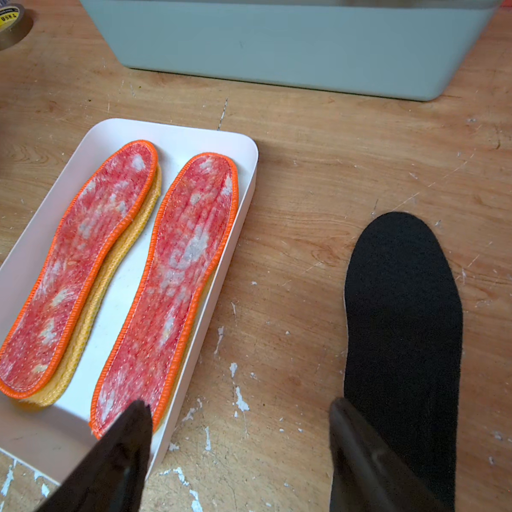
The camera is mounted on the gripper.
L/R offset to the black insole at (405,314) from the tips?
=> Right by 12.4 centimetres
For the red-and-white mottled insole at (99,215), what's the left/right correction for the gripper?
=> Left by 13.5 centimetres
Question for the scene: gripper goes 37 centimetres ahead in its facing direction — is the red-and-white mottled insole at (99,215) still beyond it? (yes/no)
=> No
